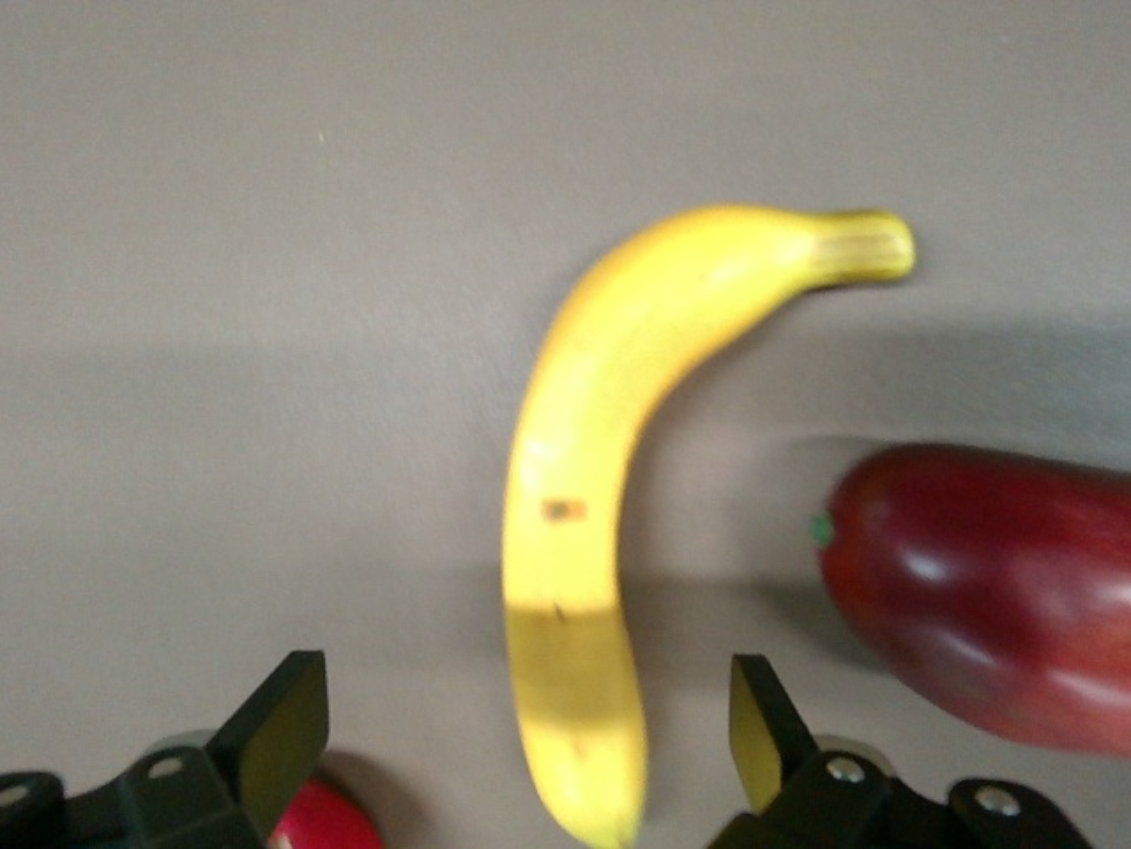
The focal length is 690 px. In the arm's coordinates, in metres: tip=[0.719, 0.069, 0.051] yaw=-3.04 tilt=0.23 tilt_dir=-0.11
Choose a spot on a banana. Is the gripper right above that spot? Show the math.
Banana: pixel (693, 282)
Going straight down, the gripper lands at: (545, 666)
Offset right in the picture: about 0.039 m
Offset up in the picture: about 0.098 m
Picture right, in the arm's axes = (cos(yaw), sin(yaw)) = (cos(-3.04), sin(-3.04)) = (-0.995, -0.101)
Picture up, in the arm's axes = (-sin(yaw), cos(yaw)) = (0.101, -0.995)
Move = offset right * picture right + offset up * picture up = 0.039 * (-0.995, -0.101) + 0.098 * (0.101, -0.995) = (-0.029, -0.101) m
Goal = tip + move = (0.719, 0.069) + (-0.029, -0.101) = (0.690, -0.032) m
Length of the move = sqrt((-0.029)^2 + (-0.101)^2) = 0.105 m
Lined up (within 0.02 m)? 0.105 >= 0.02, so no
